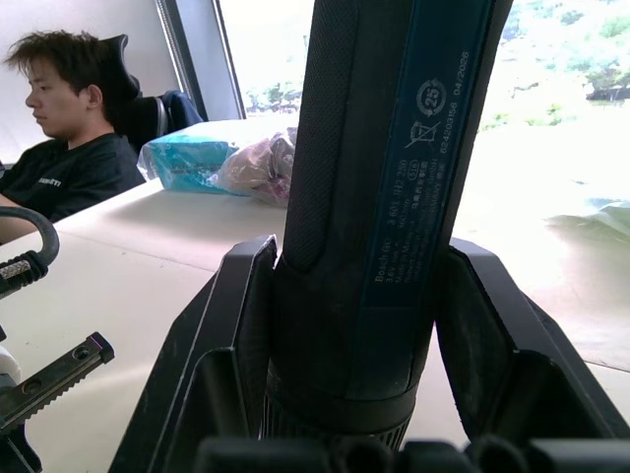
Where along the depth axis is point column 127, row 436, counting from the camera? Tell me briefly. 0.052m, roughly.
Where along the depth axis is point column 464, row 77, counting from the camera? Tell me briefly. 0.064m, roughly.
Where along the depth axis is point column 142, row 256, counting from the camera? Tell me briefly. 0.481m, roughly.
Where along the depth axis is point column 458, row 92, counting from the camera? Tell me briefly. 0.064m, roughly.
